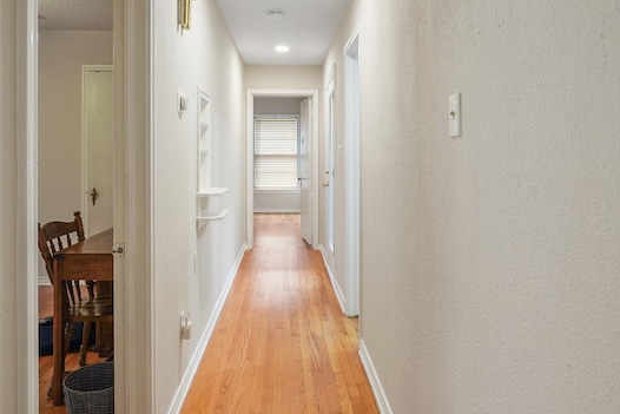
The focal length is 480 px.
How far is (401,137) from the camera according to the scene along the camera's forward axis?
187cm

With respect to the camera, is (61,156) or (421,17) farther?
(61,156)

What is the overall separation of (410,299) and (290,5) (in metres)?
2.68

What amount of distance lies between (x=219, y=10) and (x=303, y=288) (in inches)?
97.9

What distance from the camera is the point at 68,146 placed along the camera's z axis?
437 centimetres

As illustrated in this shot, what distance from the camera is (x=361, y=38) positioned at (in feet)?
9.54

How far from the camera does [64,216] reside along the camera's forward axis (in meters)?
4.45

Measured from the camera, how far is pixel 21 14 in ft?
2.74

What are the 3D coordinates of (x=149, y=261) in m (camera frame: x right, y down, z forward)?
(-0.58, 0.20, 1.73)

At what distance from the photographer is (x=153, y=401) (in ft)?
5.81

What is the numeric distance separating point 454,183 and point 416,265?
0.46 m

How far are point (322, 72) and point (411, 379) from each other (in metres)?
4.80

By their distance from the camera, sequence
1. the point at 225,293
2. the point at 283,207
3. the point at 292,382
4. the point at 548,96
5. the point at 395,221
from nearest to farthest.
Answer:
the point at 548,96, the point at 395,221, the point at 292,382, the point at 225,293, the point at 283,207

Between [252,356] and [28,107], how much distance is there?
229 centimetres

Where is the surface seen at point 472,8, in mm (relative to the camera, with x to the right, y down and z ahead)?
(374, -458, 1132)

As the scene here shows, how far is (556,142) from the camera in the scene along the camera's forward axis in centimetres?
79

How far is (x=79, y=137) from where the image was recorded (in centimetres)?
436

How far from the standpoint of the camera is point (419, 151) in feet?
5.30

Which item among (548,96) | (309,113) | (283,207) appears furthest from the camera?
(283,207)

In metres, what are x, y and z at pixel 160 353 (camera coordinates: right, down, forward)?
(-0.59, 0.58, 1.91)

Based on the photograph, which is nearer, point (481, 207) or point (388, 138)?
point (481, 207)

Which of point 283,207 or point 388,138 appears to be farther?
point 283,207

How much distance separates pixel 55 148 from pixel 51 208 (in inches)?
22.3
